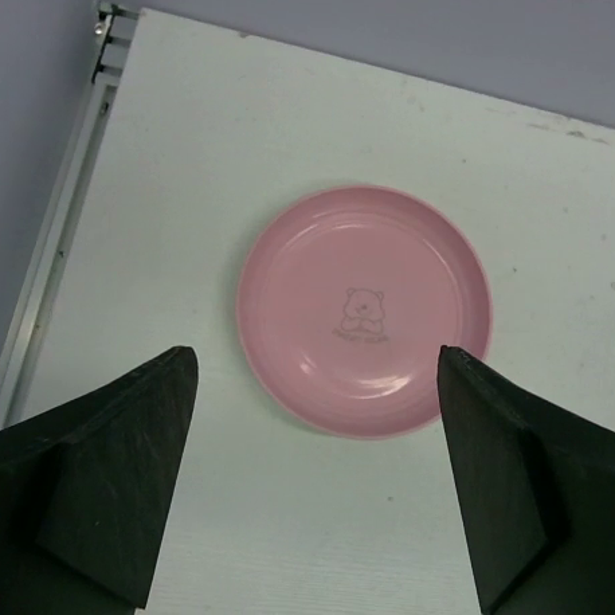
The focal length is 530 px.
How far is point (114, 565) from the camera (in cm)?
9.6
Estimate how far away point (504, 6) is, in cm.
39.6
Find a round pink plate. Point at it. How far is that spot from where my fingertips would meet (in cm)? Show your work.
Where the fingertips would meet: at (314, 357), depth: about 14.9 cm
Round pink plate: at (364, 309), depth: about 42.5 cm
Ahead = object depth - fingertip depth = 42.5 - 14.9 = 27.6 cm
Right of the fingertips: about 2.9 cm
Down from the fingertips: about -0.9 cm
Total distance = sqrt(ahead^2 + right^2 + down^2) = sqrt(27.6^2 + 2.9^2 + (-0.9)^2) = 27.8 cm
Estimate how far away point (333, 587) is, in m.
0.39
